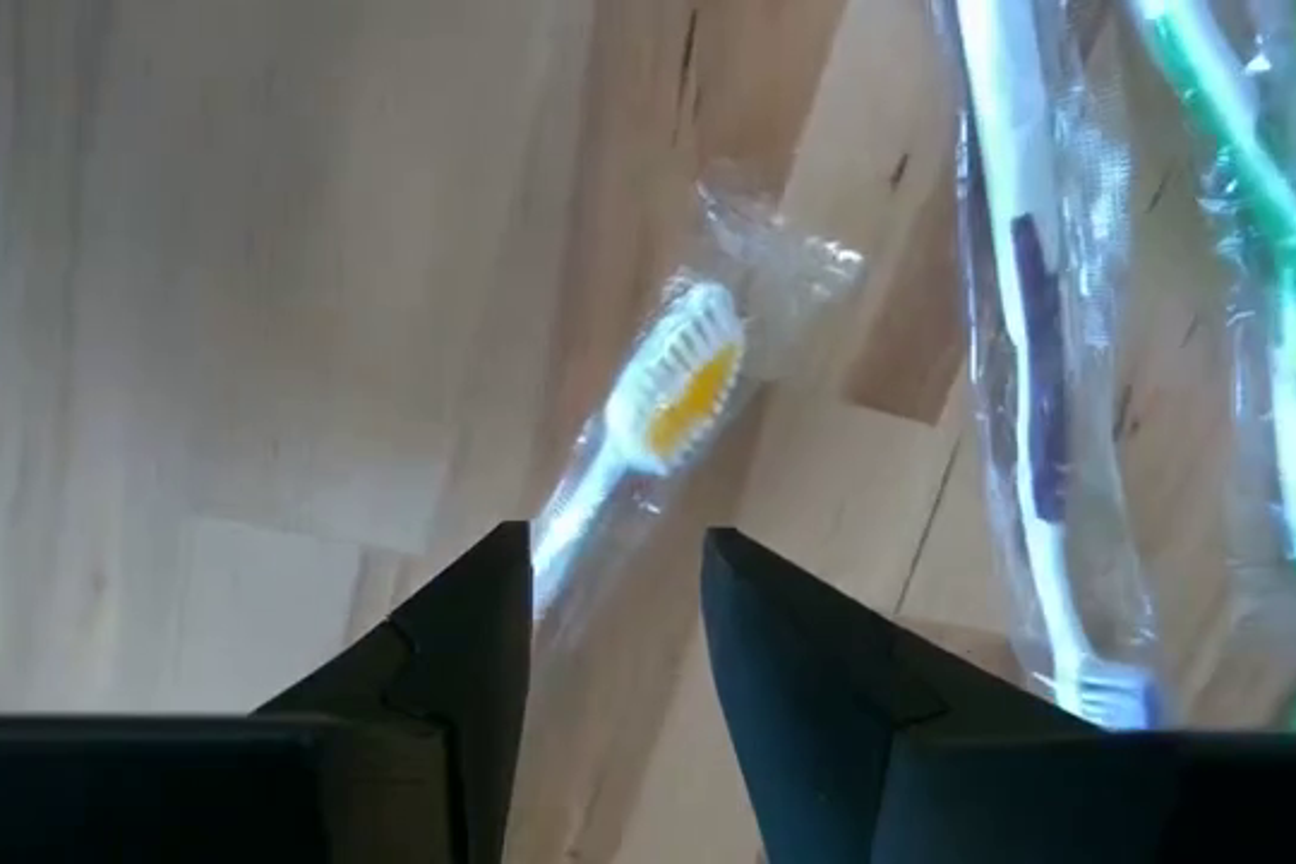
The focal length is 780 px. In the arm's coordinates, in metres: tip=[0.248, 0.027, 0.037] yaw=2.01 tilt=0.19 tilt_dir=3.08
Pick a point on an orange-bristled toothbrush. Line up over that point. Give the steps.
Orange-bristled toothbrush: at (646, 438)
Going straight down, the gripper lands at: (588, 509)
Gap right in the picture ≈ 0.007 m
Gap up in the picture ≈ 0.015 m
Picture right, in the arm's axes = (cos(yaw), sin(yaw)) = (cos(2.01), sin(2.01)) = (-0.425, 0.905)
Picture up, in the arm's axes = (-sin(yaw), cos(yaw)) = (-0.905, -0.425)
Move = gap right × picture right + gap up × picture up = 0.007 × (-0.425, 0.905) + 0.015 × (-0.905, -0.425) = (-0.017, 0.000) m
Target = tip + move = (0.248, 0.027) + (-0.017, 0.000) = (0.231, 0.027) m
Length of the move = √((-0.017)² + 0.000²) = 0.017 m
Already lined up (within 0.02 m)? 0.017 < 0.02, so yes
